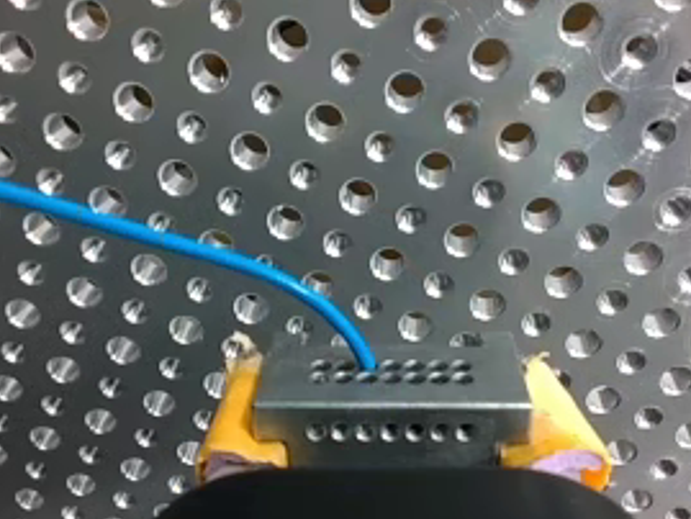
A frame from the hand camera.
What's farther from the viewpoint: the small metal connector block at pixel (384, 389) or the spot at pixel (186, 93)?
The spot at pixel (186, 93).
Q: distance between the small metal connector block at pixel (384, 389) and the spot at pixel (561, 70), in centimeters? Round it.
Around 9 cm.
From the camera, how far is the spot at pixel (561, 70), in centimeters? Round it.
Around 17 cm.
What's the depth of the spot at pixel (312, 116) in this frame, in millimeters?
Around 184 mm.
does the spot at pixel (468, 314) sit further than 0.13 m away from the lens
Yes.
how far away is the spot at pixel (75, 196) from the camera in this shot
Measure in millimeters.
Around 198 mm.
